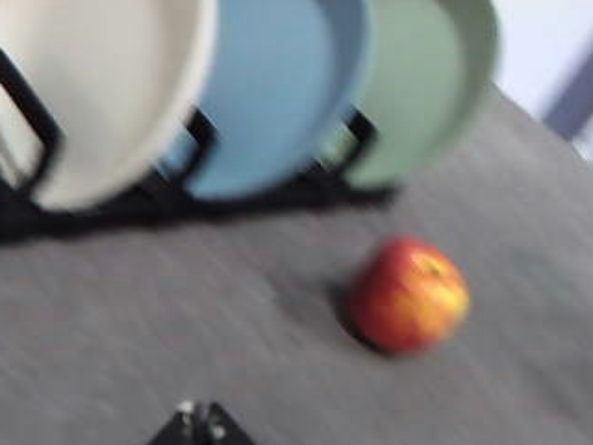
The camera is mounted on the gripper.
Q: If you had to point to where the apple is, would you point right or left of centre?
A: Right
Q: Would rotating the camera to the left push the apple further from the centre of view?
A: Yes
